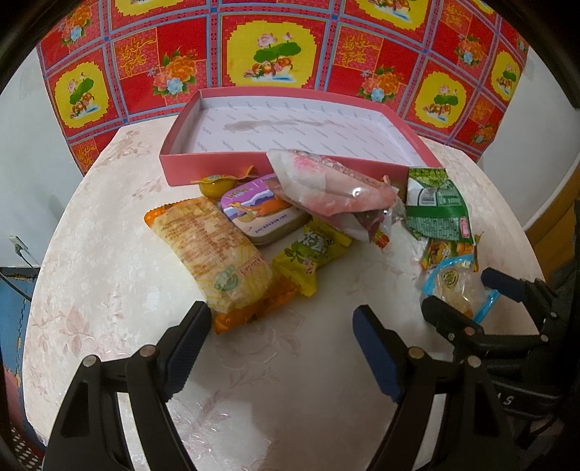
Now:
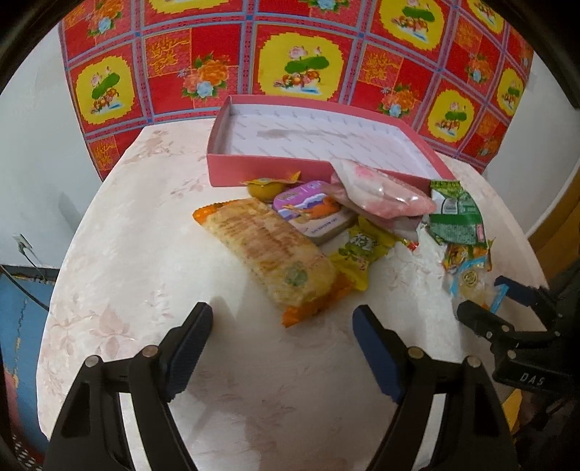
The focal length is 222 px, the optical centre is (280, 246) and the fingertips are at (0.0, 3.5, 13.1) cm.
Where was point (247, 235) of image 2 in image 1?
[186, 237]
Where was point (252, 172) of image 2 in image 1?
[206, 170]
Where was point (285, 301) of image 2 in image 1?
[214, 307]
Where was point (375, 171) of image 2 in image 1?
[320, 162]
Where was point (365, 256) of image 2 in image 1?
[313, 257]
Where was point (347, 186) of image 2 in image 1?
[283, 181]
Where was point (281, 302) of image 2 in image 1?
[212, 308]
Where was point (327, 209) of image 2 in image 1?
[276, 205]
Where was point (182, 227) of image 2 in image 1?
[138, 229]
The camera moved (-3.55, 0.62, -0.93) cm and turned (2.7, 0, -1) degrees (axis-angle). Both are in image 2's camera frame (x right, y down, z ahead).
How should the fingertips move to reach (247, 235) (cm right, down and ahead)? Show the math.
In image 1: (186, 237)
Lens distortion: too large to triangulate
Depth by eye ≈ 13.0 cm
Right of the camera = (x - centre x) * depth / focal length = (247 - 280) * 13.0 / 222 = -1.9 cm
Down from the camera = (y - centre y) * depth / focal length = (235 - 246) * 13.0 / 222 = -0.6 cm
Offset = (right, down, depth) - fingertips = (-1.9, -0.6, 13.0) - (0.0, 3.5, 13.1) = (-1.9, -4.1, -0.1) cm
Between the fingers? no
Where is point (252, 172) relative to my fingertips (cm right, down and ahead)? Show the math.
In image 1: (206, 170)
Lens distortion: too large to triangulate
Depth by eye ≈ 17.4 cm
Right of the camera ≈ -2.3 cm
Down from the camera ≈ -6.1 cm
Offset = (right, down, depth) - fingertips = (-2.3, -6.1, 17.4) - (0.0, 3.5, 13.1) = (-2.3, -9.6, 4.3) cm
Between the fingers? no
